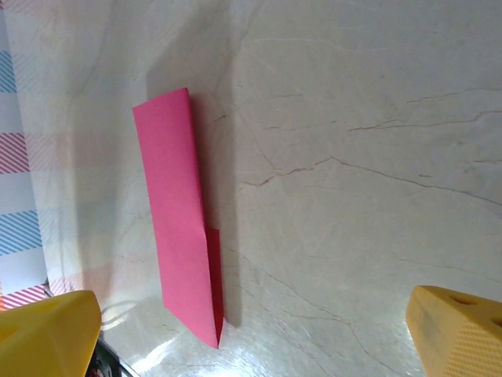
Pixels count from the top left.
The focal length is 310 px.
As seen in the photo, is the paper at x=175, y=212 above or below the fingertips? Above.
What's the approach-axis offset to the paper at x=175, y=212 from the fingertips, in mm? 148 mm.
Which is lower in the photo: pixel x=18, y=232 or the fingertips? The fingertips.
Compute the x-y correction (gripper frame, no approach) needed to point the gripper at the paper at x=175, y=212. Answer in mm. 61 mm left; 54 mm down.
